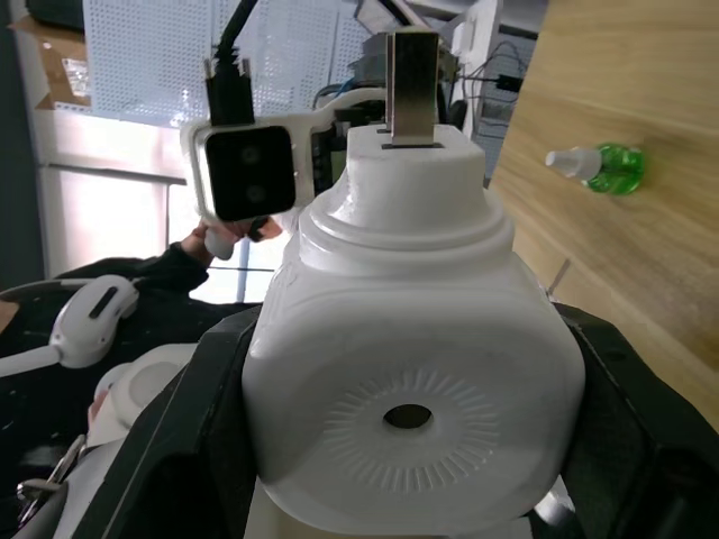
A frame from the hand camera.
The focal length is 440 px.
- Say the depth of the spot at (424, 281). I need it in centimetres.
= 6.8
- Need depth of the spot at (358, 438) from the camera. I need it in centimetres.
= 7.7
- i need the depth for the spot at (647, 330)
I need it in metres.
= 0.373
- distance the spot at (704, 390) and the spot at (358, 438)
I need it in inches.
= 13.8
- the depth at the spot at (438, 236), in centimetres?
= 6.8
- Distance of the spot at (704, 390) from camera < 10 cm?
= no
